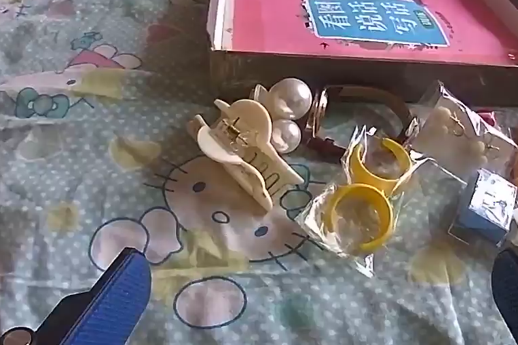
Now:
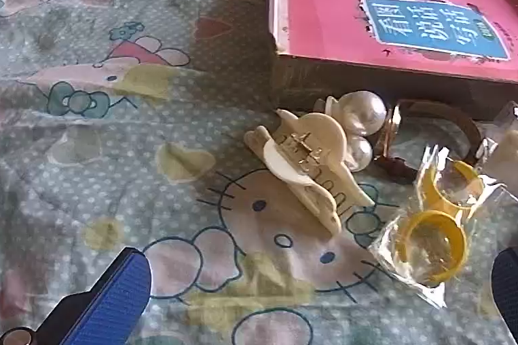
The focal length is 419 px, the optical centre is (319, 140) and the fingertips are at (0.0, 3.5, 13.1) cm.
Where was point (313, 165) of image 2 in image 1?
[242, 146]
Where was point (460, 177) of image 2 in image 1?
[389, 154]
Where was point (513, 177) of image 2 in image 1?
[444, 152]
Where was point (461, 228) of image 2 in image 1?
[387, 200]
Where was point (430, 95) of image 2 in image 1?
[362, 81]
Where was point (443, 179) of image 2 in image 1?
[371, 156]
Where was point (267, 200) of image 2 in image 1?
[206, 182]
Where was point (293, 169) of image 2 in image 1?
[224, 150]
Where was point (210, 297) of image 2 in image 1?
[155, 269]
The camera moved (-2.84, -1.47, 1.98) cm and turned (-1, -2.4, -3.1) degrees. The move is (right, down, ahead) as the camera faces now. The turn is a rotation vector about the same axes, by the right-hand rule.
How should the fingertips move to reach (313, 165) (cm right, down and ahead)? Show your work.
Match in image 1: (242, 146)
Lens distortion: small
Without the rotation = (242, 146) rotated by (1, 2.4, 3.1) degrees = (260, 135)
Shift in x = 260 - 313 = -53 px
Pixels from centre = 260 - 319 = -59 px
Depth = (focal length * move right - pixels from centre * move ahead) / shift = (419 * (-2.84) - (-59) * 1.98) / (-53) = (-1189.96 - (-116.82)) / (-53) = -1073.14 / (-53) = 20.2 cm
Right of the camera = (x - centre x) * depth / focal length = (313 - 319) * 20.2 / 419 = -0.3 cm
Down from the camera = (y - centre y) * depth / focal length = (165 - 140) * 20.2 / 419 = 1.2 cm
From the fingertips = (right, down, depth) - fingertips = (-0.3, 1.2, 20.2) - (0.0, 3.5, 13.1) = (-0.3, -2.3, 7.1) cm
Would closing now pinch that exact spot? no
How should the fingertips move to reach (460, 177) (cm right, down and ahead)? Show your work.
Match in image 1: (389, 154)
Lens distortion: too large to triangulate
Depth: about 22.9 cm
Right of the camera: about 8.1 cm
Down from the camera: about 2.2 cm
From the fingertips = (right, down, depth) - fingertips = (8.1, 2.2, 22.9) - (0.0, 3.5, 13.1) = (8.1, -1.3, 9.8) cm
Would closing now pinch that exact spot? no
